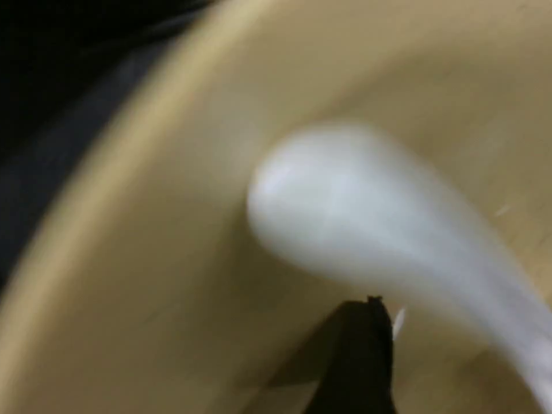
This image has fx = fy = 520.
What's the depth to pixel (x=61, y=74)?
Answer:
112 mm
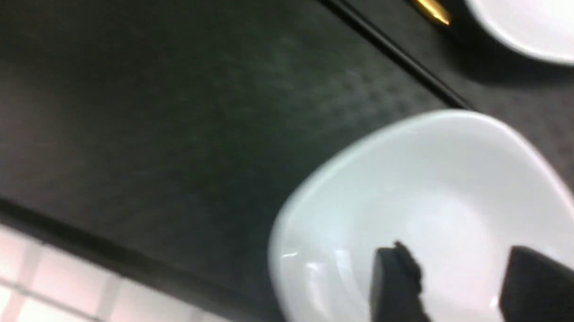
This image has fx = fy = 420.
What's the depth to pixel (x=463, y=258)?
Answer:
209 mm
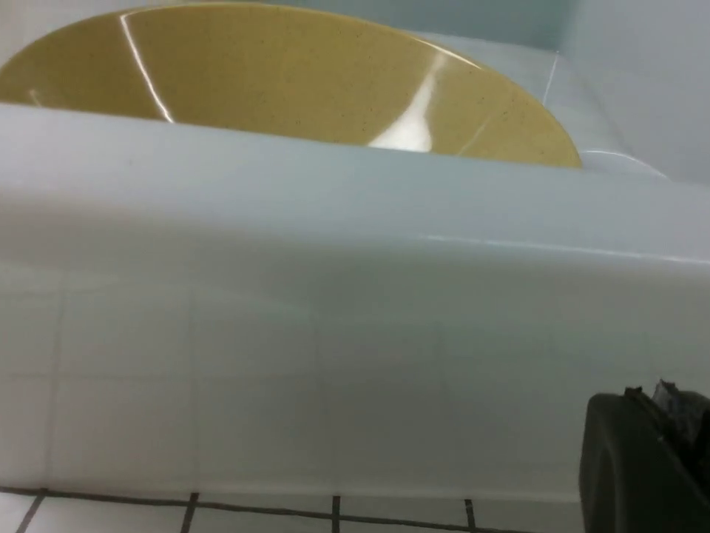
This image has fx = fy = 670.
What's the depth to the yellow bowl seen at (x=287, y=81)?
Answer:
335 mm
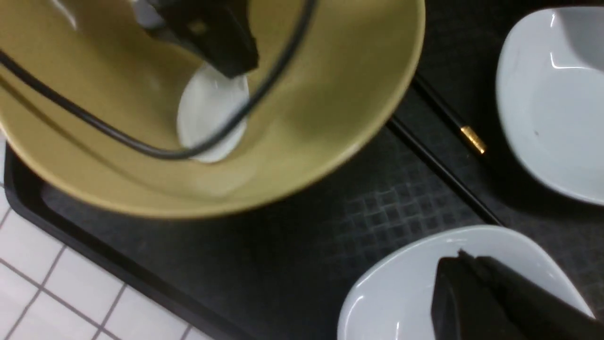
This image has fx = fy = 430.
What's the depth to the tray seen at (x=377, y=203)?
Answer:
273 mm
